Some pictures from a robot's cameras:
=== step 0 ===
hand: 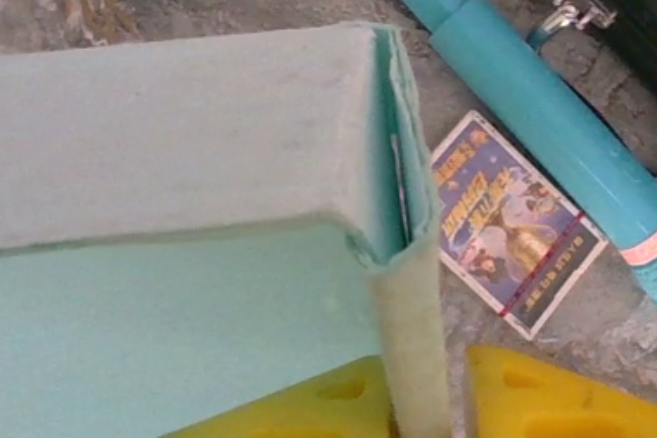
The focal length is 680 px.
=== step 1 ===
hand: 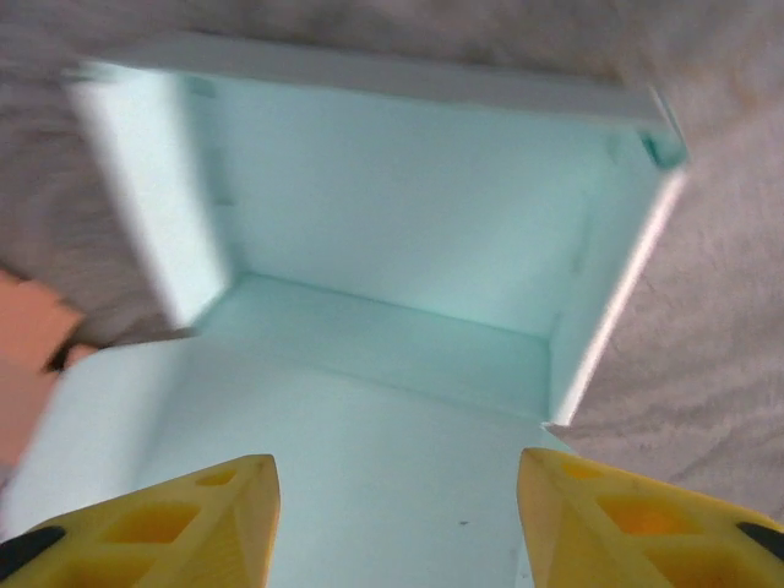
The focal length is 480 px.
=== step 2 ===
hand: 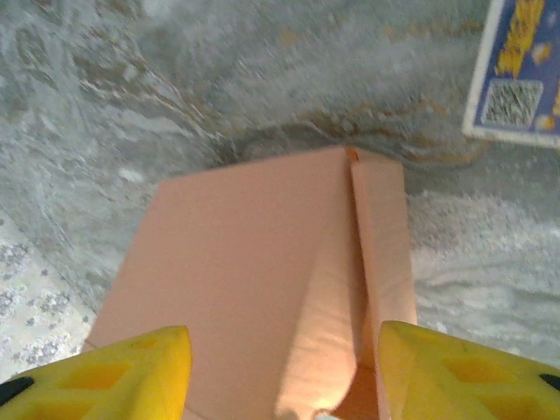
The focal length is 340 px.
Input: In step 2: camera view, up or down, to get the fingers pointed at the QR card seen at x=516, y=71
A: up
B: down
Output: A: up
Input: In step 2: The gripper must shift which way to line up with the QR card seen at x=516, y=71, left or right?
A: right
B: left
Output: A: right
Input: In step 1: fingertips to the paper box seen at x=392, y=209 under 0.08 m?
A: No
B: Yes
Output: A: No
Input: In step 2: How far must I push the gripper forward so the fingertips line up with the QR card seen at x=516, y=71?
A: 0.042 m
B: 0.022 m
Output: A: 0.042 m
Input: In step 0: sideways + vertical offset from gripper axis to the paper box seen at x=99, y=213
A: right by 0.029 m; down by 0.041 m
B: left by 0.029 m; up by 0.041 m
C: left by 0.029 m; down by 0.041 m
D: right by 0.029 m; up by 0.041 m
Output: B: left by 0.029 m; up by 0.041 m
